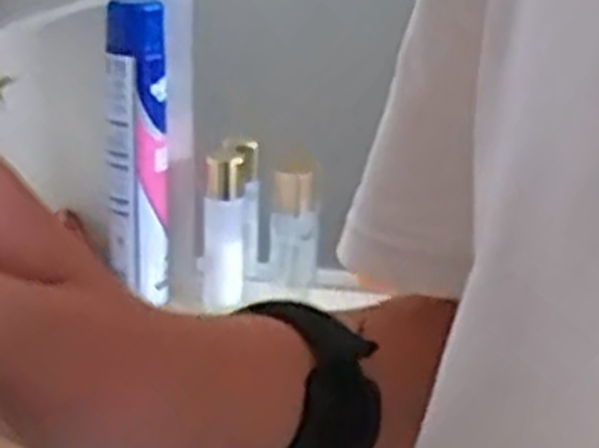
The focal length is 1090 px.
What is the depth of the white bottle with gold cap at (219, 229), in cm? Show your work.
Opposite edges: (221, 148), (218, 310)
Physical span ≈ 17.1 cm
Apparent span = √((221 − 218)² + (310 − 148)²) = 162 px
Depth = focal length × physical span ÷ apparent span = 1090 × 17.1 ÷ 162 = 115.1 cm
